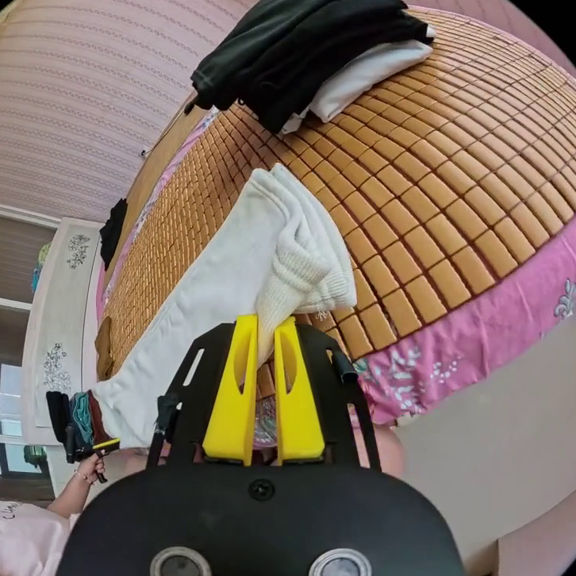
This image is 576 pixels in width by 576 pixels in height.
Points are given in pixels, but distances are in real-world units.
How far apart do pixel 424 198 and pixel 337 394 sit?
18.7cm

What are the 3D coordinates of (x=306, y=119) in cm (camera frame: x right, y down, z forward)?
(3.5, -26.2, 29.6)

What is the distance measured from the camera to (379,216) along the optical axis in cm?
19.8

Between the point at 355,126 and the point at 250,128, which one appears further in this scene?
the point at 250,128

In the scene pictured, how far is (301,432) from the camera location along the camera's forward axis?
5.9 centimetres

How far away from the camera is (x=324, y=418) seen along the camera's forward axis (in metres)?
0.06

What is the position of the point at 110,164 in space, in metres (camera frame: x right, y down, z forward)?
(-1.307, -1.005, 1.230)

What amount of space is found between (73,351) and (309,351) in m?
1.60

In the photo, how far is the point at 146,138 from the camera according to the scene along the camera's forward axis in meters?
1.22

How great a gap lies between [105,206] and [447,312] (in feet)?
7.34

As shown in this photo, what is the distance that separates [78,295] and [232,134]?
153.9 cm

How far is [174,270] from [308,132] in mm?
381

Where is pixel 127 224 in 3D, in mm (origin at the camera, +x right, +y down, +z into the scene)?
(-932, -404, 1082)

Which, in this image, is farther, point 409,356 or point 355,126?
point 355,126

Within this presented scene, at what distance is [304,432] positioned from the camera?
5.9 cm

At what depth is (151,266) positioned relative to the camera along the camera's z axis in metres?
0.57

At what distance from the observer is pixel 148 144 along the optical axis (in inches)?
49.62

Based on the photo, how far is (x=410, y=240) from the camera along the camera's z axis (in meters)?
0.17

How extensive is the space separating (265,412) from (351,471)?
211 millimetres

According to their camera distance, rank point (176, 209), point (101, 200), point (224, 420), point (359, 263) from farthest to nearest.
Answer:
point (101, 200)
point (176, 209)
point (359, 263)
point (224, 420)

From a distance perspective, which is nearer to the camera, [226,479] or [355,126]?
[226,479]

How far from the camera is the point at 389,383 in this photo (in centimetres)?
16.6

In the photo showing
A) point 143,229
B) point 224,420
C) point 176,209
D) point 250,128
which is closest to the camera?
point 224,420
